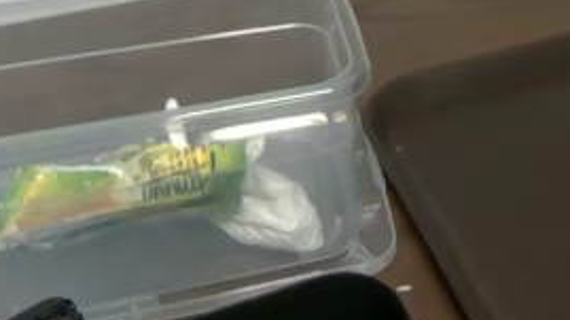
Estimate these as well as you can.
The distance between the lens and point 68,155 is 0.387 m.
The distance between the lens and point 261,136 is 0.306 m.
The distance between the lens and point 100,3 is 0.373 m.
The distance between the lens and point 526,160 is 0.357 m.
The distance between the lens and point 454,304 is 0.295 m.
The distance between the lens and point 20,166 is 0.401 m.
